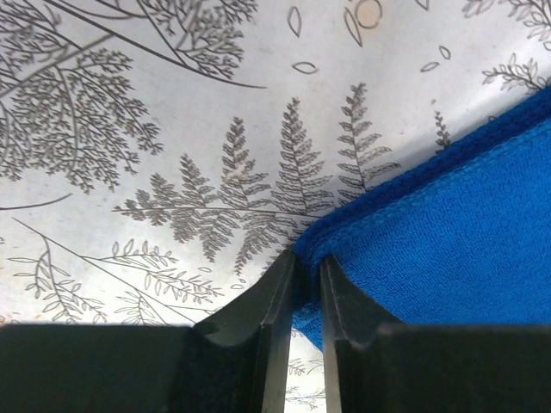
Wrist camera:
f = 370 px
Quick sanity check: point [453, 192] more than 0.063 m out from the camera? Return a boolean.
Answer:
true
How far from point [337, 56] is point [223, 246]? A rough figure will do.
Answer:
Close to 0.08 m.
Answer this for the image: point [235, 217] closer to the camera than point [296, 39]? Return a boolean.
Answer:
false
